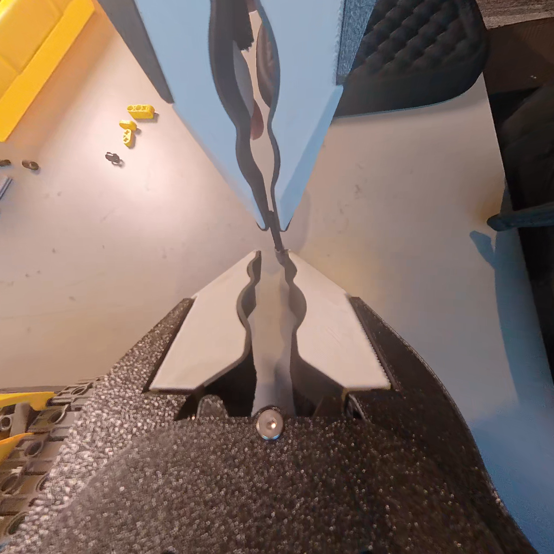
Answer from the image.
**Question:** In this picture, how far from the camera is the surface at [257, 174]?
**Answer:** It's about 11.0cm away.

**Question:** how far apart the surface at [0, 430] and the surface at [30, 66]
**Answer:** It's about 30.9cm.

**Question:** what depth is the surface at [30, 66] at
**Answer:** It's roughly 21.9cm from the lens.

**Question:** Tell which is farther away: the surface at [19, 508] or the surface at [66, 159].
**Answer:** The surface at [66, 159] is farther.

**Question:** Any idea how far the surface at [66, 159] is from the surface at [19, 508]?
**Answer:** About 25.1cm apart.

